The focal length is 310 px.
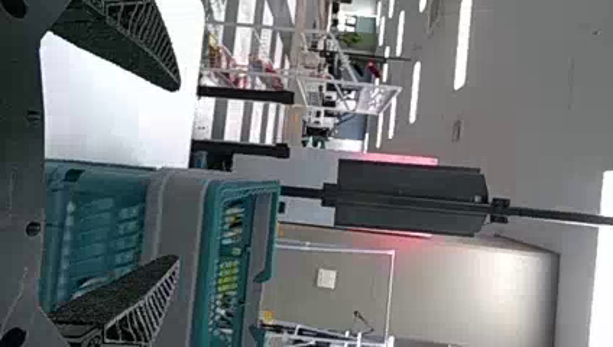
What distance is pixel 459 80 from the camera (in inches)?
163.52

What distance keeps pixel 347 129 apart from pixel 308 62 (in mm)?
4774

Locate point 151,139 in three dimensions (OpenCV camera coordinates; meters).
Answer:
(-0.299, -0.063, 0.598)

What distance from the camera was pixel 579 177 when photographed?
7.000 ft

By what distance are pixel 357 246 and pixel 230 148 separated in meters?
1.149

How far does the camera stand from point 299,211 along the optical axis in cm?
234.2

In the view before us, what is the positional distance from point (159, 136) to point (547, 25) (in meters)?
3.446

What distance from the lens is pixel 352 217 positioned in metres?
1.566

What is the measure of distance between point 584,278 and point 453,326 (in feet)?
2.801

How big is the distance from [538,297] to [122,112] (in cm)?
267.6

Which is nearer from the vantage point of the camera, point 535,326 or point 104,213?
point 104,213

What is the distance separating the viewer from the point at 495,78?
3.390 meters

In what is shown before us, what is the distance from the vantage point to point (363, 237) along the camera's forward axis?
7.423 ft

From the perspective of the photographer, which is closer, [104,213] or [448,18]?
[104,213]

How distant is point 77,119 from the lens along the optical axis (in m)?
0.426

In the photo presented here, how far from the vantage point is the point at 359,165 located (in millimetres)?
1598

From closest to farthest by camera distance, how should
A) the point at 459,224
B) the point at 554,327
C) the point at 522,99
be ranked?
the point at 459,224
the point at 554,327
the point at 522,99

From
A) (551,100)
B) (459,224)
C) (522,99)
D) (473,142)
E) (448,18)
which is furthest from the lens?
(448,18)

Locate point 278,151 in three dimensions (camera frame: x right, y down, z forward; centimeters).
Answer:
(-16.1, -12.0, 178.7)

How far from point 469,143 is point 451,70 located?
1.447m

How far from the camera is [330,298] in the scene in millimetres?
2255

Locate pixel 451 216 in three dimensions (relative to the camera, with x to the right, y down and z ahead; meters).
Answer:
(0.696, 0.211, 1.497)

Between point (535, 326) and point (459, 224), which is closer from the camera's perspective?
point (459, 224)
